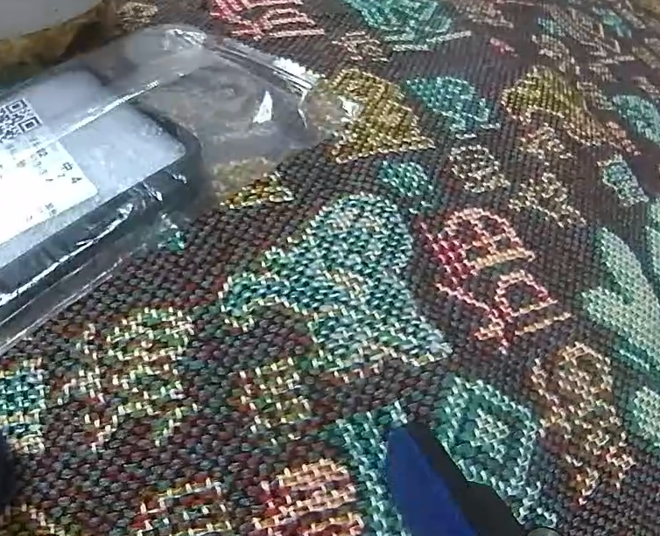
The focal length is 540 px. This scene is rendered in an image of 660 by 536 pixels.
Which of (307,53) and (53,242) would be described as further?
(307,53)

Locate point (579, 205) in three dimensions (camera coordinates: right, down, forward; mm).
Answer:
(97, -24, 190)

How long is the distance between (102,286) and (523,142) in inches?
6.60

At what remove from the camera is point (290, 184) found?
0.549ft

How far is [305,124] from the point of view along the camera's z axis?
0.186 metres

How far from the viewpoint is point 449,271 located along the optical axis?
0.159 meters

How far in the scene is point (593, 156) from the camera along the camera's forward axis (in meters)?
0.212

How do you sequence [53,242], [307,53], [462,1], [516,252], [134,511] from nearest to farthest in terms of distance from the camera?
1. [134,511]
2. [53,242]
3. [516,252]
4. [307,53]
5. [462,1]

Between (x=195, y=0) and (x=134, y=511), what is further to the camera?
(x=195, y=0)

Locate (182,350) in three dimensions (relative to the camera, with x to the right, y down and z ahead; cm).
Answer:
(-3.6, 2.0, 12.7)

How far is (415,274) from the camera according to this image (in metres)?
0.155

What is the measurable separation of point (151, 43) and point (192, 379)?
0.493ft

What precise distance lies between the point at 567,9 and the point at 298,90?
251 millimetres

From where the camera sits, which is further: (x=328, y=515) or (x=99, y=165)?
(x=99, y=165)

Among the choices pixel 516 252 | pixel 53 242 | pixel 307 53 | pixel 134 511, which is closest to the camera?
pixel 134 511

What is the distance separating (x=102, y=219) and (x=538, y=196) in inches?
5.88

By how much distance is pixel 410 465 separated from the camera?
4.19 inches

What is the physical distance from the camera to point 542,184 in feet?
0.630

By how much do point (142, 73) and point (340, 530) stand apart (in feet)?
0.563

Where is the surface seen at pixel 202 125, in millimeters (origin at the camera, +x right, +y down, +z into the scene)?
(-42, -49, 177)

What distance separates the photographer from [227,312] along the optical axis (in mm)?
136

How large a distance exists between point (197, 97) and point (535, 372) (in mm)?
145

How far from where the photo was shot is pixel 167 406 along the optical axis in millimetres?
117
